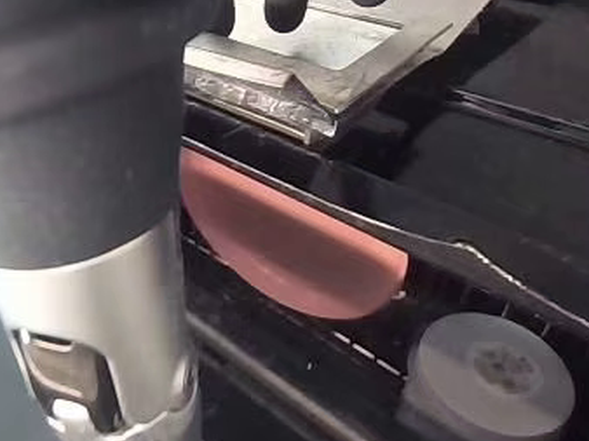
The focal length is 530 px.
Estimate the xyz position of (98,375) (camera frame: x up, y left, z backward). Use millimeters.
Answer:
(-21, 26, -67)

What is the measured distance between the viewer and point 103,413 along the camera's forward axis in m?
0.071

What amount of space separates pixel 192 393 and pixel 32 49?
0.191 feet

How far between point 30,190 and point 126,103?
0.047 feet

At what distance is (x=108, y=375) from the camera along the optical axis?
0.068 m

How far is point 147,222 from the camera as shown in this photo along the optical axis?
0.206 feet

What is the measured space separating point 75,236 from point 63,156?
0.010 meters

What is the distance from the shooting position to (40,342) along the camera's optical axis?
64mm

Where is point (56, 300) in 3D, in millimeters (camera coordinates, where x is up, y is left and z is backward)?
(-10, 29, -61)

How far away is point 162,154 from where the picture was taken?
0.061 metres

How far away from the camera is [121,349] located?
0.221 feet

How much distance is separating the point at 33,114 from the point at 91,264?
20mm

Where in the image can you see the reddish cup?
(291,251)

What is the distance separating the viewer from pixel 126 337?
0.220 feet

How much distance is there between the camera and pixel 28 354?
6.6 centimetres
